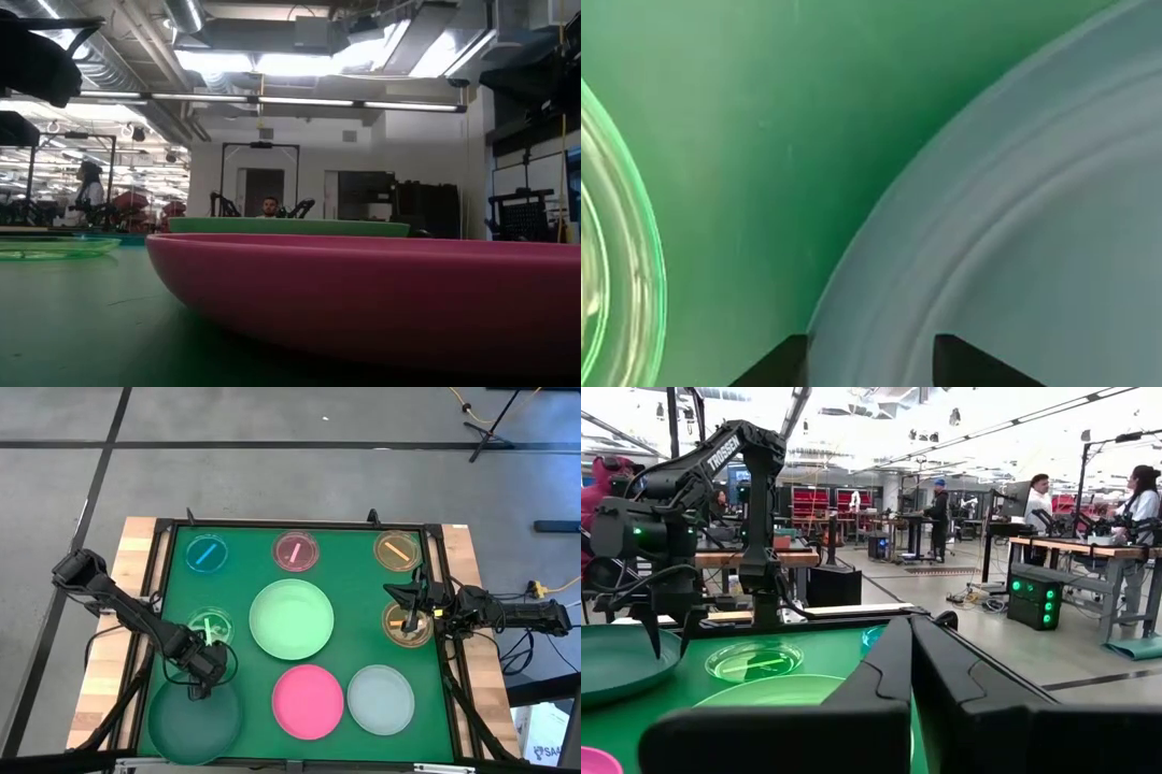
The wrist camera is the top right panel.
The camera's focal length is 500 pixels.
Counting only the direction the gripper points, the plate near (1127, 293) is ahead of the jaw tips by 34mm.
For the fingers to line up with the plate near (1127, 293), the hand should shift 76mm to the right.
